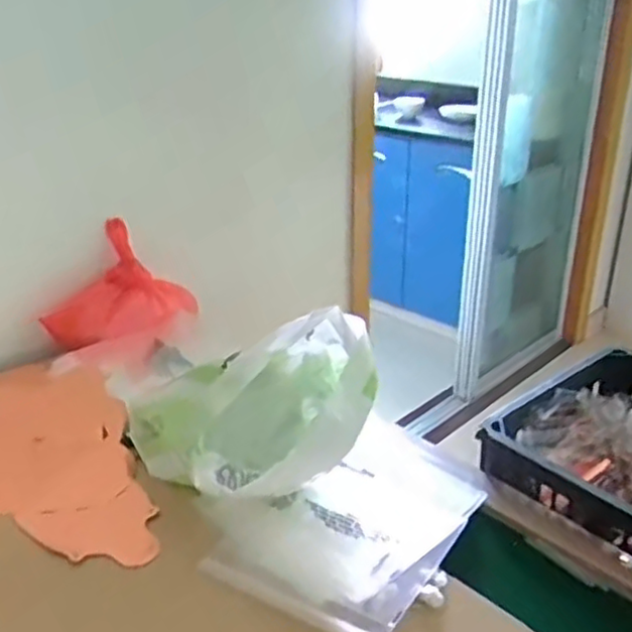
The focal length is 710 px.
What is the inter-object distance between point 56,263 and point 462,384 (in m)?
1.978

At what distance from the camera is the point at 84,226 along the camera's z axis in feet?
3.616

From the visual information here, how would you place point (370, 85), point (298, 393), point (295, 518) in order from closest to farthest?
point (295, 518) → point (298, 393) → point (370, 85)

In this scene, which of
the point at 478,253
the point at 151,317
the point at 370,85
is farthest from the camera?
the point at 478,253

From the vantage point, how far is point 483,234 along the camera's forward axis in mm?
2439

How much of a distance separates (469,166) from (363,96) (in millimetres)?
956

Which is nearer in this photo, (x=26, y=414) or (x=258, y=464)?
(x=258, y=464)

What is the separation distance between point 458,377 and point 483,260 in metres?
0.506

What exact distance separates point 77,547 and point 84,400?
0.265 meters

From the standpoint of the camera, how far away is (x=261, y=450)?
0.838 m

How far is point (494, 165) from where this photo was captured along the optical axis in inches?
88.62

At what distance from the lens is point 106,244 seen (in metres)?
1.117

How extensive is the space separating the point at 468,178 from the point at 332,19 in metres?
1.035

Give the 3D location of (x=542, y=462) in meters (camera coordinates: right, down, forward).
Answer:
(0.252, 0.162, 0.789)

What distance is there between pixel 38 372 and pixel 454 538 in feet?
2.085

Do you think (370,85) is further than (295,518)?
Yes

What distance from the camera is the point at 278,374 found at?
0.952m

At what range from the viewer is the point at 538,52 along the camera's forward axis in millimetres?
2386

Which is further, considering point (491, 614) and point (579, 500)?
point (579, 500)

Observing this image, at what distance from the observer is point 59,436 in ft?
2.904

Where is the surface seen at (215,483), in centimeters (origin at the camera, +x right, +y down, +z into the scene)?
(-10.3, 17.0, 72.5)

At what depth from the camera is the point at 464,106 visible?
8.180 ft

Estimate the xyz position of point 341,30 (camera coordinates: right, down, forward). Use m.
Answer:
(0.052, -0.589, 1.475)
